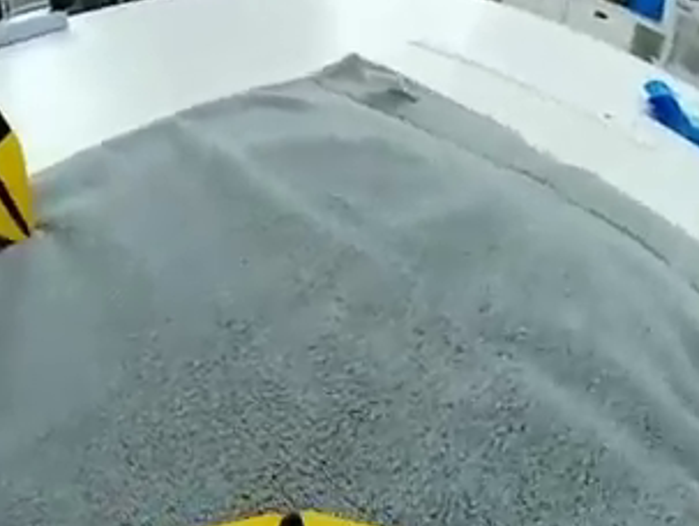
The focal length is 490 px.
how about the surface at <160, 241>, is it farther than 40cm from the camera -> No.
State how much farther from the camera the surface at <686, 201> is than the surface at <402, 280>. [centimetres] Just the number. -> 11.7
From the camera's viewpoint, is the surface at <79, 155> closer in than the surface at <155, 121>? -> Yes.
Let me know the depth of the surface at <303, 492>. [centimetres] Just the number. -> 12.2
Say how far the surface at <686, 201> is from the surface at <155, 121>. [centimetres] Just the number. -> 38.9
